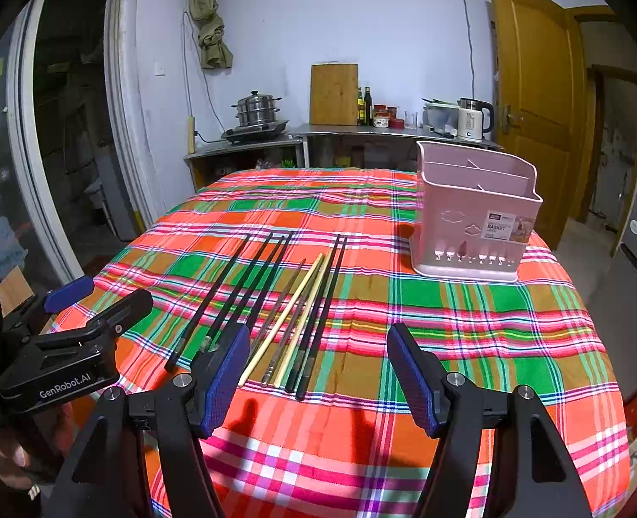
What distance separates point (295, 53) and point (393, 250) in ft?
5.528

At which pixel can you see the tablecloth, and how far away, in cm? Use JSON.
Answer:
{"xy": [465, 325], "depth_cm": 21.7}

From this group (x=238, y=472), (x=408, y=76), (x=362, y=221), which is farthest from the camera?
(x=408, y=76)

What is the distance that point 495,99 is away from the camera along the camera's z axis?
123.1 cm

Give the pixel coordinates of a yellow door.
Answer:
(533, 106)

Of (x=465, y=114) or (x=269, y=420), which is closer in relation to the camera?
(x=269, y=420)

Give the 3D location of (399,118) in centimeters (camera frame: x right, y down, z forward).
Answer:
(52.5, -90.4, 144.3)

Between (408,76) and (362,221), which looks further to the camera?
(408,76)

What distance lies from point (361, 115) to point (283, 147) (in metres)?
0.577

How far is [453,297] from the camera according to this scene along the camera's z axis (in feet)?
0.816

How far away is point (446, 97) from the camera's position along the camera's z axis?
52.05 inches

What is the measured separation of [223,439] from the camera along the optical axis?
14.3 cm

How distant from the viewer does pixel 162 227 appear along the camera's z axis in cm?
43.8

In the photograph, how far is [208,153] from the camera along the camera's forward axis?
1.316 meters

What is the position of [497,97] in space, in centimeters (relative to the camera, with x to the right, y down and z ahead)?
(115.9, -104.9, 112.2)

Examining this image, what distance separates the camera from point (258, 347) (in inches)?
8.63

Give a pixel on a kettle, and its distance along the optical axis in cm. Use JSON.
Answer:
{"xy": [472, 121], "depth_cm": 102.8}

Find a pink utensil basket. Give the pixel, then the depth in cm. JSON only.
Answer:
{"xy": [474, 212], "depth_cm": 22.7}

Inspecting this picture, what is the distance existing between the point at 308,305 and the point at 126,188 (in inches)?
59.50

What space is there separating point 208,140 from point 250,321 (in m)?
1.665

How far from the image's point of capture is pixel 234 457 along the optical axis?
0.433ft
